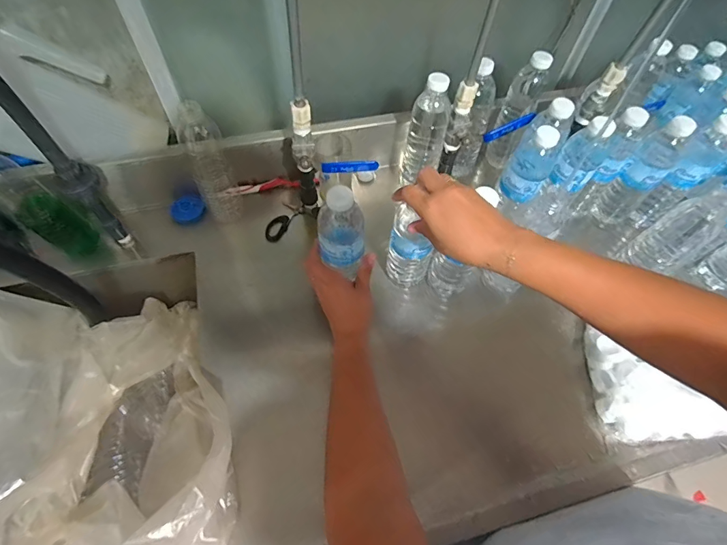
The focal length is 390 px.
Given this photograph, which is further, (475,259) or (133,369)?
(133,369)

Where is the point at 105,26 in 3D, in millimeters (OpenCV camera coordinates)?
(-374, -357, 571)

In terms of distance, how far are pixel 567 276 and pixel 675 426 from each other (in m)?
0.335

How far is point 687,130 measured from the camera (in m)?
0.543

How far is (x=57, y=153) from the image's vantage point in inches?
19.42

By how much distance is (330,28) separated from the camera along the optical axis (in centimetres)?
69.2

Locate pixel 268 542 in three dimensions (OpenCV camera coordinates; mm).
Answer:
(-115, 327, 477)

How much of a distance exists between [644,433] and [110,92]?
0.930 metres

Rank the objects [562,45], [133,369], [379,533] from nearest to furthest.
1. [379,533]
2. [133,369]
3. [562,45]

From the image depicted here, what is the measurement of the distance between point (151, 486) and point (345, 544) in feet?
0.885

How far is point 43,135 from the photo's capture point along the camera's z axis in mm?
468

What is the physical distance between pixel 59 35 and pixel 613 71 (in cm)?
82.2

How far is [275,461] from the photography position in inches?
20.67

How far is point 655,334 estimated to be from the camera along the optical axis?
32.9 centimetres

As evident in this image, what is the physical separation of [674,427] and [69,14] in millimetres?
985

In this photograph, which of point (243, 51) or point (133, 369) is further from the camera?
point (243, 51)

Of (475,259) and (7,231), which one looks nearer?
(475,259)

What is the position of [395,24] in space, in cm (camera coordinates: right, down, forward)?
(5.9, -45.7, 72.5)

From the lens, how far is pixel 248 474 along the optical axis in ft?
1.640

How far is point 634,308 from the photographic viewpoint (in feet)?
1.092

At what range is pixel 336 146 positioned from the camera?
2.167ft

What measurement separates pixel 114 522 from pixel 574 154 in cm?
71.7

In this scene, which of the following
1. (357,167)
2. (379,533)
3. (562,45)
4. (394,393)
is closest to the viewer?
(379,533)
